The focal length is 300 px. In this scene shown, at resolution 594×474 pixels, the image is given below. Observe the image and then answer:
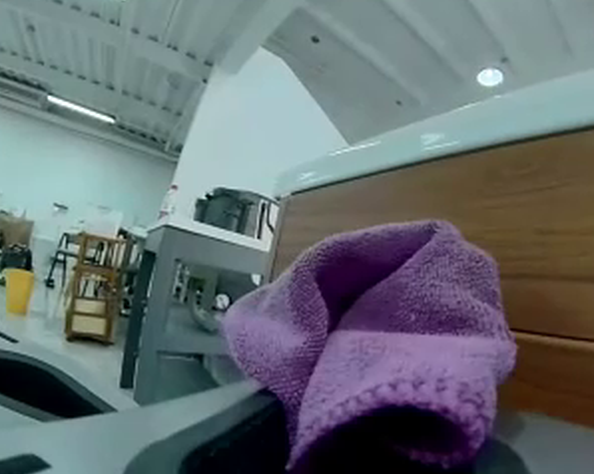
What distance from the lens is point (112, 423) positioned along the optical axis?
60mm

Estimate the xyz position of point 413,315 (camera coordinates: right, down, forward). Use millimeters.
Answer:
(33, 23, 81)

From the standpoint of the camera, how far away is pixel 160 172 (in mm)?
5419

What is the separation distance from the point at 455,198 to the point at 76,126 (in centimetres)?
623.3

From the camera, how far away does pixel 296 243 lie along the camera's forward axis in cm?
21.8

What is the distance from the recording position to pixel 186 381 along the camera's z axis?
3.902 ft

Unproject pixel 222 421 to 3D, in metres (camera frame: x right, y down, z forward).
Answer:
(-0.020, 0.048, 0.071)

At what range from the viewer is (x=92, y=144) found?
4.736 meters

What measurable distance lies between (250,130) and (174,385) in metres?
3.105

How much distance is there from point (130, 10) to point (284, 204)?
3.648 meters

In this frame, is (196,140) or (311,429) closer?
(311,429)

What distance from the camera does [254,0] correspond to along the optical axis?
221.2 centimetres

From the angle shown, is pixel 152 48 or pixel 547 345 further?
pixel 152 48

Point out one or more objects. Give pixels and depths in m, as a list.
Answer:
- purple cloth [385, 331]: 0.084 m

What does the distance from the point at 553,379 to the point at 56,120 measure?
6368 mm

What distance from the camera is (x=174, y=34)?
286.3cm

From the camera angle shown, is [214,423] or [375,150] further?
[375,150]

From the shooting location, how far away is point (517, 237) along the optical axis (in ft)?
0.298
